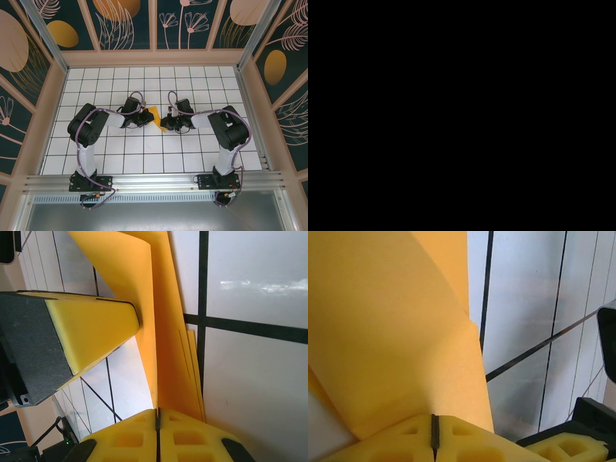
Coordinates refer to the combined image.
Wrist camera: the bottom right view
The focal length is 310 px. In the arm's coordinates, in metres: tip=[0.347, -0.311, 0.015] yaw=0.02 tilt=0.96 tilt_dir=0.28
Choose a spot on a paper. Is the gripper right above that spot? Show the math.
Paper: at (370, 287)
Spot straight below the gripper: (419, 423)
Offset right in the image ≈ -0.021 m
Offset up in the image ≈ 0.046 m
Image right, in the arm's axes = (cos(yaw), sin(yaw)) = (cos(0.02), sin(0.02)) = (1.000, 0.020)
Image up, in the arm's axes = (-sin(yaw), cos(yaw)) = (-0.020, 1.000)
Move = offset right · image right + offset up · image up = -0.021 · (1.000, 0.020) + 0.046 · (-0.020, 1.000) = (-0.022, 0.046) m
New position = tip + move = (0.347, -0.311) + (-0.022, 0.046) = (0.325, -0.265) m
Distance to move = √((-0.022)² + 0.046²) = 0.051 m
Lined up (within 0.02 m)? 0.051 ≥ 0.02, so no
